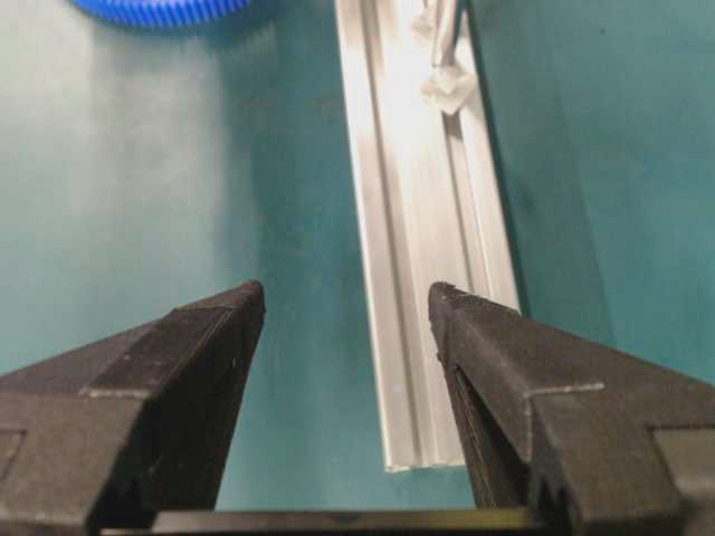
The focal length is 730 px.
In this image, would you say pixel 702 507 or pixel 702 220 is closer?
pixel 702 507

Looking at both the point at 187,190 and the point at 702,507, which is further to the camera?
the point at 187,190

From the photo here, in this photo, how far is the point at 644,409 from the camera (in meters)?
0.087

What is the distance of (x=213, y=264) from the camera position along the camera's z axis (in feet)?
1.060

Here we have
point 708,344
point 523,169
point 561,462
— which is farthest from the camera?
point 523,169

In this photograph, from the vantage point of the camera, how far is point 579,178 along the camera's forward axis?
1.077ft

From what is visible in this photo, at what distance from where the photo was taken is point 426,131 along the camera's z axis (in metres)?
0.318

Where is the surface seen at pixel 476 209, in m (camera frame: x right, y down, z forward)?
(0.052, -0.030, 0.308)

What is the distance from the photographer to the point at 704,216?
0.318m

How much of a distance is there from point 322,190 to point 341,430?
0.109m

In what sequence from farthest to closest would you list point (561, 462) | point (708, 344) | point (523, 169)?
point (523, 169) → point (708, 344) → point (561, 462)

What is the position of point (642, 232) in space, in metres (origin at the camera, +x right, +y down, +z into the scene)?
(0.127, -0.020, 0.317)

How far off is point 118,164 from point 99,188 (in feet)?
0.047

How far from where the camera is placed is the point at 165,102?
13.98 inches

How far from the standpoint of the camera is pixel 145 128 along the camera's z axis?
35.0cm

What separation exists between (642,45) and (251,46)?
191 mm

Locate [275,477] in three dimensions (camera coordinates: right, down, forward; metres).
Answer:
(-0.031, 0.079, 0.289)

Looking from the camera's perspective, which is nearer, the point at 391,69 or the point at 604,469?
the point at 604,469

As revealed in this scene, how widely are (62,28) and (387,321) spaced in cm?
23.6

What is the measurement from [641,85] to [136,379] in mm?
318

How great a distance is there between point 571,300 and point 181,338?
231 mm

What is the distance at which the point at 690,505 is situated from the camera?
0.255ft

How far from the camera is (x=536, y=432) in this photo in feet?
0.279
